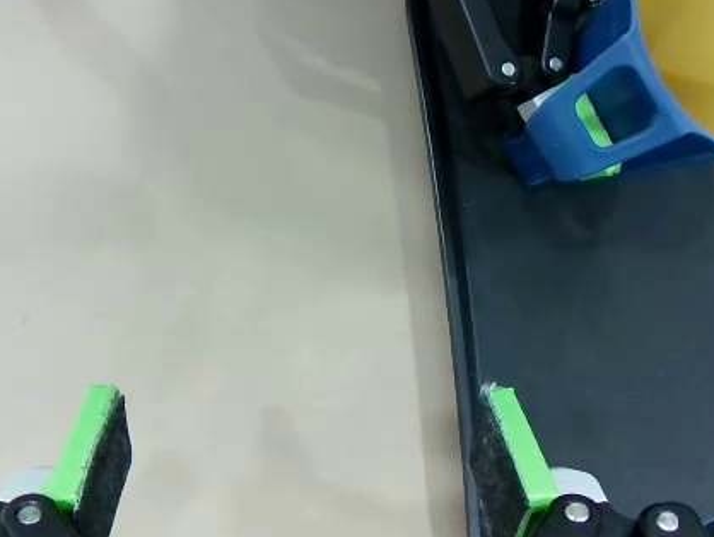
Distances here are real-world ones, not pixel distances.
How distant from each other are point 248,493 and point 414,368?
0.088m

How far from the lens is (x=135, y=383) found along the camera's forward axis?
240 millimetres

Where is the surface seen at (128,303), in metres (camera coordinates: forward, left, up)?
(0.242, 0.093, -0.015)

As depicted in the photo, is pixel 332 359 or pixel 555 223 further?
pixel 555 223

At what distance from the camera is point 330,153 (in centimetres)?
26.4

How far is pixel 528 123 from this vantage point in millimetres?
220

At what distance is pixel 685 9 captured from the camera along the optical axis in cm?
20.0

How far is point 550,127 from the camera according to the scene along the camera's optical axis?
0.207m

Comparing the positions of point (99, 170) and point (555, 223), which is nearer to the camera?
point (99, 170)

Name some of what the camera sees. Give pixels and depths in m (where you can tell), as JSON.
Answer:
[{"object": "bare table", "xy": [96, 180], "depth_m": 0.243}, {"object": "mug", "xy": [667, 65]}]

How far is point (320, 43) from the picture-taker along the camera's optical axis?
267mm

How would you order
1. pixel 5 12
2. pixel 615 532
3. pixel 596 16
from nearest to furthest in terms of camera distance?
pixel 615 532 < pixel 596 16 < pixel 5 12

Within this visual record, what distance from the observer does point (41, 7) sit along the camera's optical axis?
0.242 metres

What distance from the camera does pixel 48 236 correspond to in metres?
0.237

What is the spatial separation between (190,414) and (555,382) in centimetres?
16.3

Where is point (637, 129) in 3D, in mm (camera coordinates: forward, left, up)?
(179, -90, 42)

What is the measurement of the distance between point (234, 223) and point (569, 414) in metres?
0.176

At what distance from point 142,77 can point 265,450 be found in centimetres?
16.9
